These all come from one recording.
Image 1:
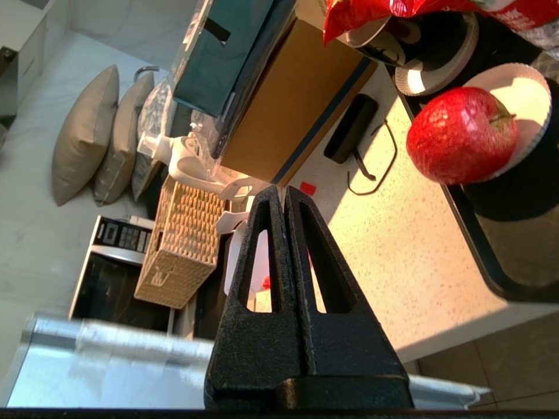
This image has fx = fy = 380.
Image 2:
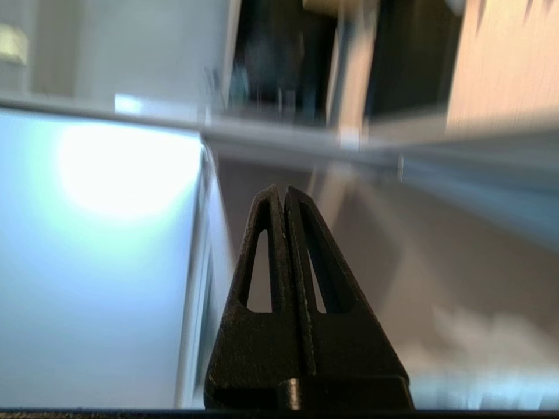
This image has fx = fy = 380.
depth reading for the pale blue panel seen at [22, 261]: 62.7 cm.
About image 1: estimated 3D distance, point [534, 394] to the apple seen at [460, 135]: 99.5 cm.
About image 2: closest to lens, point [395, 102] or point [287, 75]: Point [395, 102].
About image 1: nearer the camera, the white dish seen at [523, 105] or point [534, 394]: The white dish seen at [523, 105].
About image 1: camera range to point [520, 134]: 32.4 cm.
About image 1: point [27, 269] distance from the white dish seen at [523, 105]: 145.7 cm.
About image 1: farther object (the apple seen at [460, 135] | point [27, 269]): Point [27, 269].
